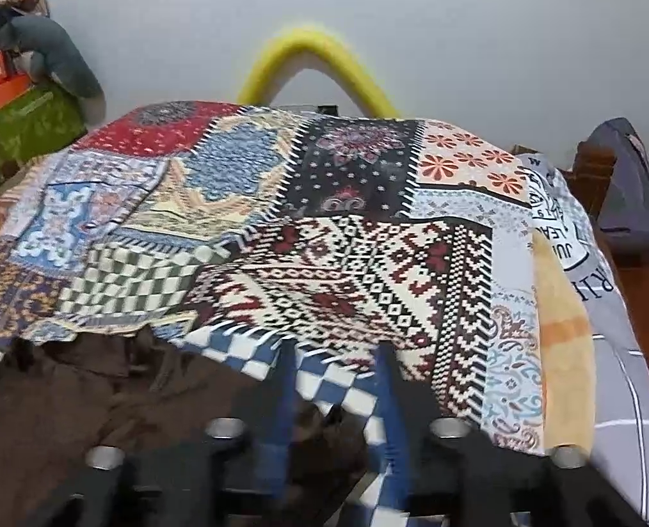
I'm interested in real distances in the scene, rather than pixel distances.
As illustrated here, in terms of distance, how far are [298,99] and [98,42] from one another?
84.8cm

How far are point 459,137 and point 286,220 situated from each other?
262 millimetres

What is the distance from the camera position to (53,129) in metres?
1.235

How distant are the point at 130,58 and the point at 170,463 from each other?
1563 millimetres

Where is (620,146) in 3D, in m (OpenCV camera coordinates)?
(0.913, -0.360, 0.930)

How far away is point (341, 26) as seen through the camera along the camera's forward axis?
40.91 inches

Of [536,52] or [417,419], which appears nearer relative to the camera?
[417,419]

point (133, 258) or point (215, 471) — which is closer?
point (215, 471)

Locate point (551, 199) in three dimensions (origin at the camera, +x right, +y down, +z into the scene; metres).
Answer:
(0.266, -0.074, 0.406)

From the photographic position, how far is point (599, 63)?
0.899m

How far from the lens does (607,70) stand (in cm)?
90.5

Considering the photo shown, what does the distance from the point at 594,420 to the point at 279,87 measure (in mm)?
1255

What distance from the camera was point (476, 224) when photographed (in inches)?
14.25

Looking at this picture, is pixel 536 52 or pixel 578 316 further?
pixel 536 52

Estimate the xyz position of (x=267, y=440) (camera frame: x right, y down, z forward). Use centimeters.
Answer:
(-1.2, 3.6, 7.5)

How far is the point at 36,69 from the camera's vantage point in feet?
3.477

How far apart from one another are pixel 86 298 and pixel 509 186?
1.549ft

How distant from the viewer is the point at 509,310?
0.298 meters

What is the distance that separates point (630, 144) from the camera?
0.924m

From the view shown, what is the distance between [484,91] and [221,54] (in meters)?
0.868

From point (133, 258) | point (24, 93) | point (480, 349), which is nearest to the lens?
point (480, 349)

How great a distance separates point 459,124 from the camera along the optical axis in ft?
3.876

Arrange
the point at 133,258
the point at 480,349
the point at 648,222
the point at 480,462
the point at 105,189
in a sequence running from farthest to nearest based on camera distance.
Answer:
the point at 648,222, the point at 105,189, the point at 133,258, the point at 480,349, the point at 480,462
